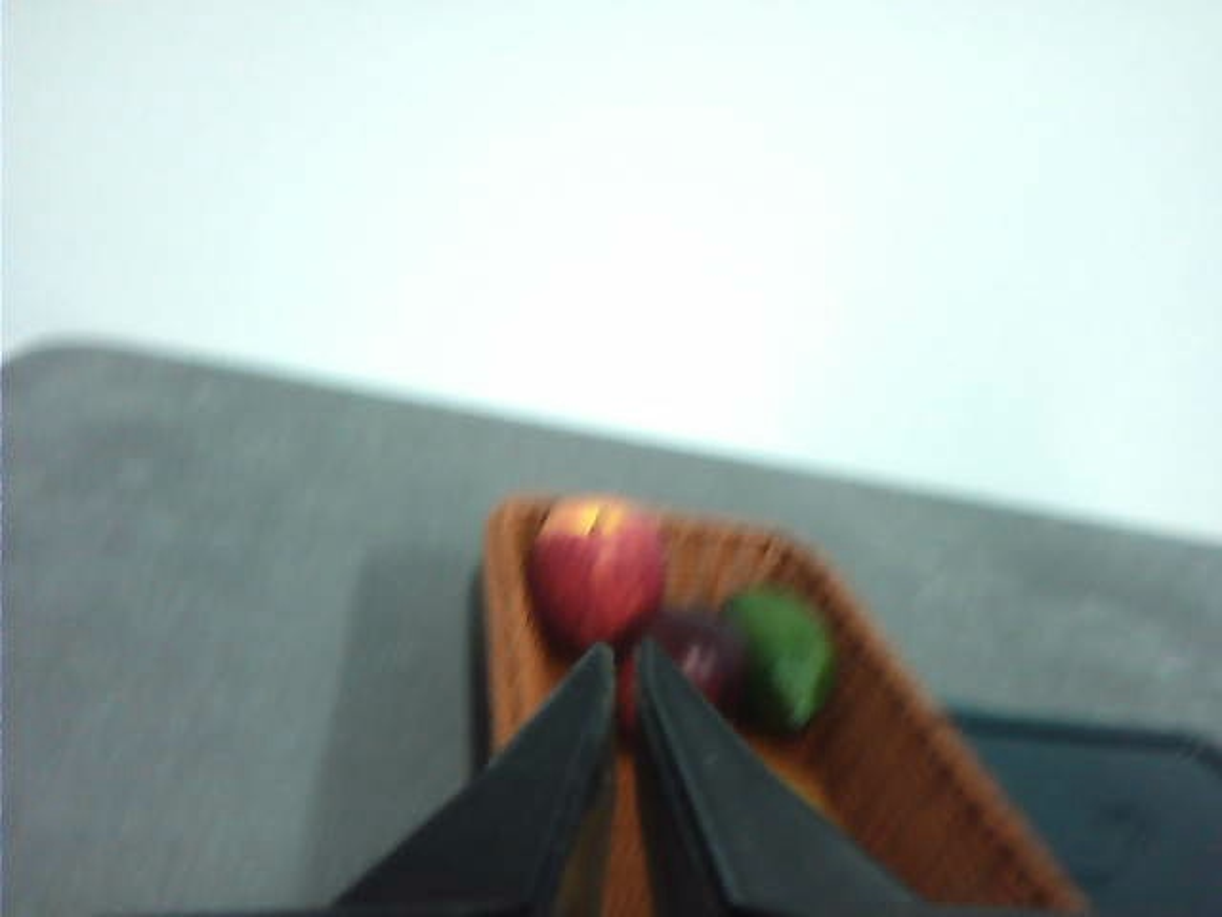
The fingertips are 7.6 in off the work surface.
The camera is 10.4 in above the work surface.
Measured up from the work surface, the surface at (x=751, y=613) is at 2.4 in.
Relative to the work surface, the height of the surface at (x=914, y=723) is 2.3 in.
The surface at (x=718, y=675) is 2.3 in above the work surface.
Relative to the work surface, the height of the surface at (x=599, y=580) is 2.5 in.
